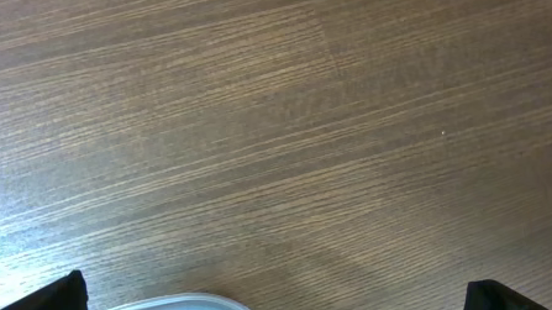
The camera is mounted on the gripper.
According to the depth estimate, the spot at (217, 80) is 279 mm from the camera.
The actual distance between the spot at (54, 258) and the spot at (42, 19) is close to 169 mm.
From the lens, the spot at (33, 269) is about 263 mm away.
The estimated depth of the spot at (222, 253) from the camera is 262 mm.
